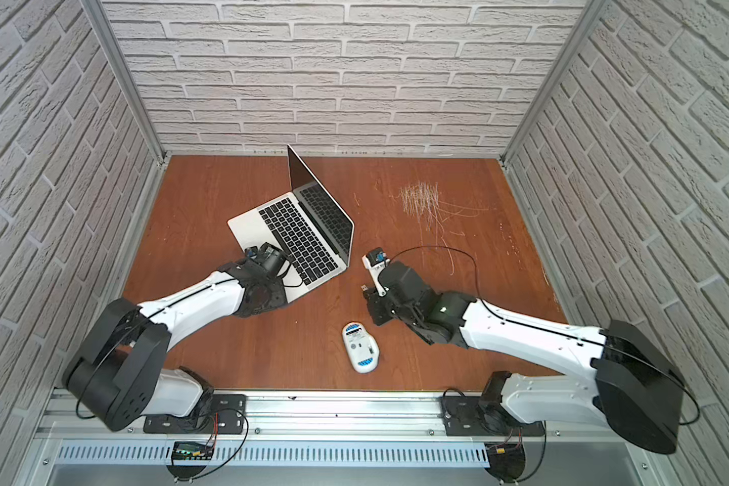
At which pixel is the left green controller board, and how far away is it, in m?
(183, 451), 0.736 m
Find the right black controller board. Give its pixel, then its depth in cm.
(505, 459), 72.5 cm
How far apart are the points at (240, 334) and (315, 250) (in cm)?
28.4
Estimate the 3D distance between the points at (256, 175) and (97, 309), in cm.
56.4
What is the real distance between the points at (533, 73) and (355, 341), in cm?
87.3
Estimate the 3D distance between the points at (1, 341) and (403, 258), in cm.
86.9
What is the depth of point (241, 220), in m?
1.061
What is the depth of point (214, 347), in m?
0.844
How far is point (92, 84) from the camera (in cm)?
89.8
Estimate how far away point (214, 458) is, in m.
0.714
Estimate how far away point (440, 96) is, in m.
1.097
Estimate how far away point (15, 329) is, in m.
0.673
